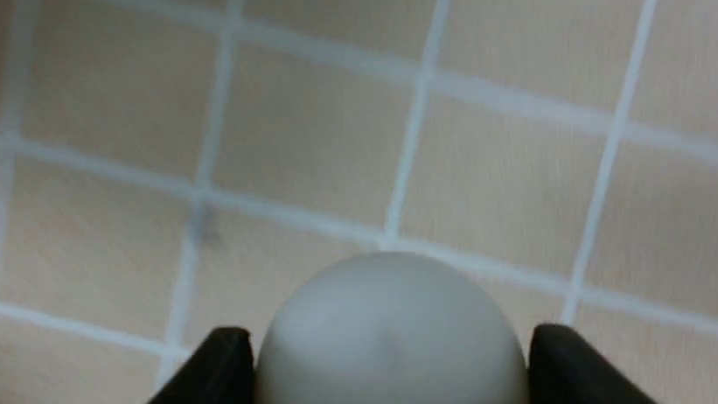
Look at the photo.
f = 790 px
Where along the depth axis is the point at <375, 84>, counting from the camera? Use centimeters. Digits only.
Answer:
19.8
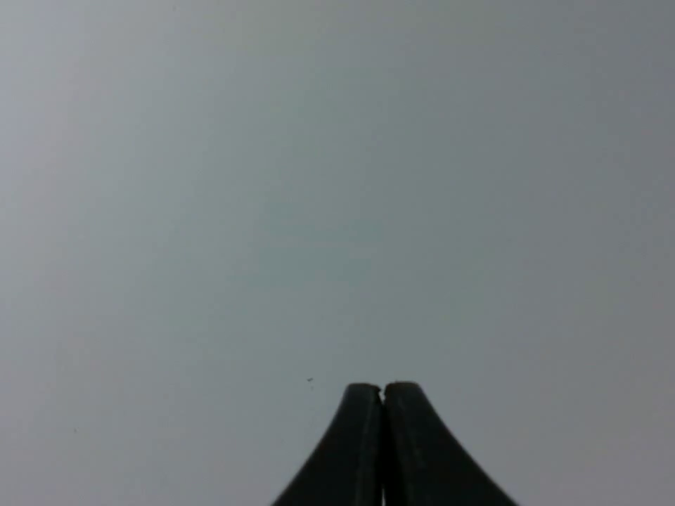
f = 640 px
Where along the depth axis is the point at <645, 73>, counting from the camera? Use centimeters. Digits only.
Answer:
52.4
